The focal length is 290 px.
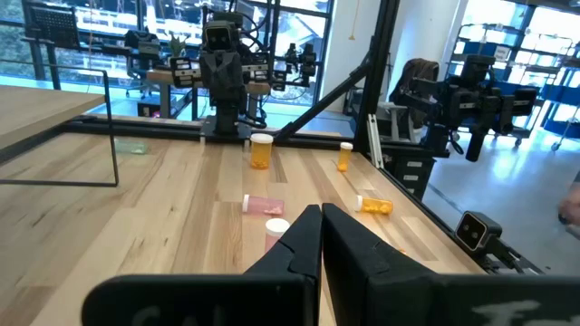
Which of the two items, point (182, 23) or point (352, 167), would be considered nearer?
point (352, 167)

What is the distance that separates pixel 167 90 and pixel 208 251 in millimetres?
1831

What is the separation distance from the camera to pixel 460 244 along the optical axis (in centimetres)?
43.8

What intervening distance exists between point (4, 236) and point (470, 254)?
0.596m

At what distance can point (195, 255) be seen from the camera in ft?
1.148

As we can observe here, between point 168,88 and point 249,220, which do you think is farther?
point 168,88

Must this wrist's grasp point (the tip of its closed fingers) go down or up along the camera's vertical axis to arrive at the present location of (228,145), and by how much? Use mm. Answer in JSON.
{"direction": "up", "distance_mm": 70}

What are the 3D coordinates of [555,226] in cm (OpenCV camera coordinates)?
(220.4, 51.4, 243.9)

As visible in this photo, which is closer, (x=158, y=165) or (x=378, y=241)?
(x=378, y=241)

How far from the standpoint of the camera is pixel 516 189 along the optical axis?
307.2 cm

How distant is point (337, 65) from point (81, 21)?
346.8 centimetres

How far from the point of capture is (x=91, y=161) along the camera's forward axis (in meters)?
0.548

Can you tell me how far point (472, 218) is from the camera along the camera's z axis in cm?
42.0

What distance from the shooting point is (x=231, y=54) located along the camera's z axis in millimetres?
546

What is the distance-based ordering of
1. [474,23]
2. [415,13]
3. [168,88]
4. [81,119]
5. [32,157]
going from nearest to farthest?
[32,157]
[81,119]
[168,88]
[415,13]
[474,23]

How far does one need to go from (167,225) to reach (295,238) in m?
0.369

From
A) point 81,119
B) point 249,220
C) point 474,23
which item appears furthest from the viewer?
point 474,23

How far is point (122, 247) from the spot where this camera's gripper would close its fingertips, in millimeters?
326

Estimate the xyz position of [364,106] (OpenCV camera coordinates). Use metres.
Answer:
(0.193, -0.160, 0.788)

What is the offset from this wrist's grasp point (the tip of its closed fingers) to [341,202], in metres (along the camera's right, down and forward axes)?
(0.077, 0.047, 0.421)

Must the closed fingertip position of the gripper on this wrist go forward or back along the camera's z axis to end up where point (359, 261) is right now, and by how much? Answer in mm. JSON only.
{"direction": "back", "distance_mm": 45}

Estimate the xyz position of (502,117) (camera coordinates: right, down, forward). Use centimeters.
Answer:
(48.0, -11.1, 66.5)

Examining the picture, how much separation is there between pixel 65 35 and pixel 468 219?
437.1 centimetres

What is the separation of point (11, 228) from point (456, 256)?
57.9 cm

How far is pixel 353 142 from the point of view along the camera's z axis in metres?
0.838

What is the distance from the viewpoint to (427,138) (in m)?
0.889

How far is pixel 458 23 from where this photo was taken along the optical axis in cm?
422.8
